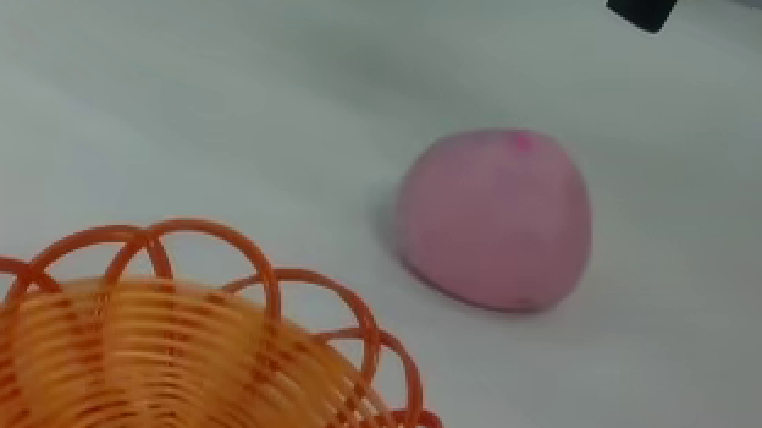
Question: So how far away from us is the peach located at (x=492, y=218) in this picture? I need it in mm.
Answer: 462 millimeters

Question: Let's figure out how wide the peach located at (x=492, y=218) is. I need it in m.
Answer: 0.065 meters

